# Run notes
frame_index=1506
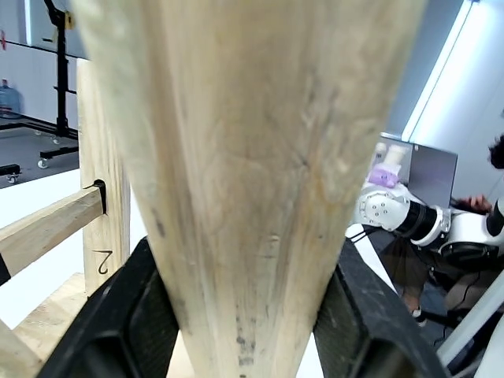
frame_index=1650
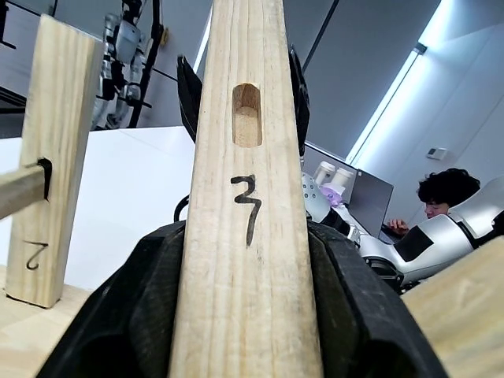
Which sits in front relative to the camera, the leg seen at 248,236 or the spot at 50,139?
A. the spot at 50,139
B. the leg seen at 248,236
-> B
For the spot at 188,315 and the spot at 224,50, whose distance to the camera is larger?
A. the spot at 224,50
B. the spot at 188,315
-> A
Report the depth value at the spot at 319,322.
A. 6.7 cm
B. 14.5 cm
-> A
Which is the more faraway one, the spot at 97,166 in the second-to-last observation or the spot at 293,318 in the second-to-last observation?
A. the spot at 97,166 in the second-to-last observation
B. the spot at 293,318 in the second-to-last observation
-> A
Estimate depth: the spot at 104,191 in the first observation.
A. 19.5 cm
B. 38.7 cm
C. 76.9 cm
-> A
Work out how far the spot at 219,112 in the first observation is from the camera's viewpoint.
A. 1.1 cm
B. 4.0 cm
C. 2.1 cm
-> B
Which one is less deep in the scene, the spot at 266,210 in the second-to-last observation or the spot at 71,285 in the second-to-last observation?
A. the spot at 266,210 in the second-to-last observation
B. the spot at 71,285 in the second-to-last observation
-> A
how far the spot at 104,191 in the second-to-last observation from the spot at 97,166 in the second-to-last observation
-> 2.1 cm.
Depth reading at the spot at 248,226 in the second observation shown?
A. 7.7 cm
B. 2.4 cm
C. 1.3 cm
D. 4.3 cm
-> A
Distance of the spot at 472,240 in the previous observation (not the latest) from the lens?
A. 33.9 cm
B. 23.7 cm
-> A
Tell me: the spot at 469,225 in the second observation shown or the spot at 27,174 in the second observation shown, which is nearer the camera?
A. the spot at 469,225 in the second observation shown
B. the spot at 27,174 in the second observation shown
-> B
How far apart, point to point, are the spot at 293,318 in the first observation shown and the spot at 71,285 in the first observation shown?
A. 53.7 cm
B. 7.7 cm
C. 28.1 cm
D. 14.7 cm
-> C
